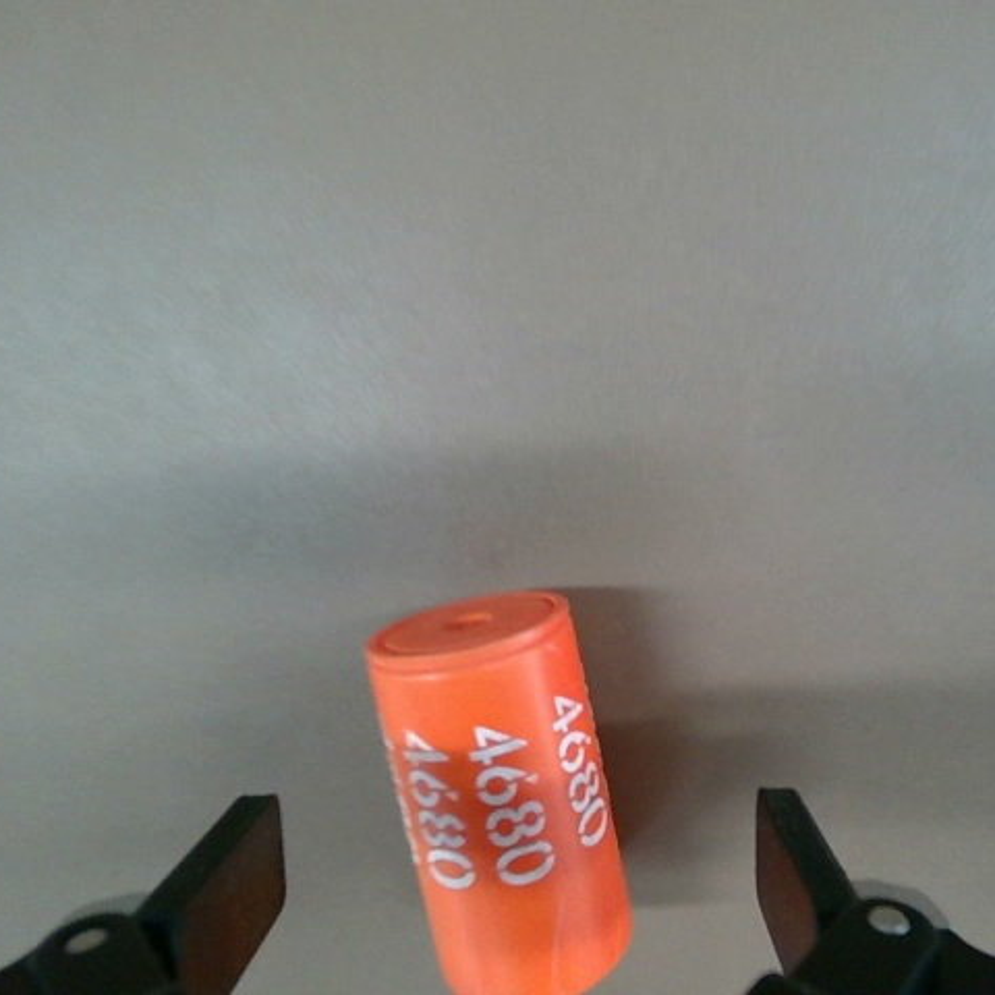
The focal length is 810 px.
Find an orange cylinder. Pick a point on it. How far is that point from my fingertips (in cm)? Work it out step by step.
Where the fingertips would meet: at (524, 810), depth: about 16.4 cm
Orange cylinder: at (477, 683), depth: about 16.3 cm
Forward = object depth - fingertip depth = 16.3 - 16.4 = -0.1 cm
Right of the fingertips: about -0.9 cm
Down from the fingertips: about -2.6 cm
Distance = sqrt(forward^2 + right^2 + down^2) = sqrt((-0.1)^2 + (-0.9)^2 + (-2.6)^2) = 2.8 cm
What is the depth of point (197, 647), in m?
0.219
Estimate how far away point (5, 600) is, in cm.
22.8
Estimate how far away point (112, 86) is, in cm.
19.8
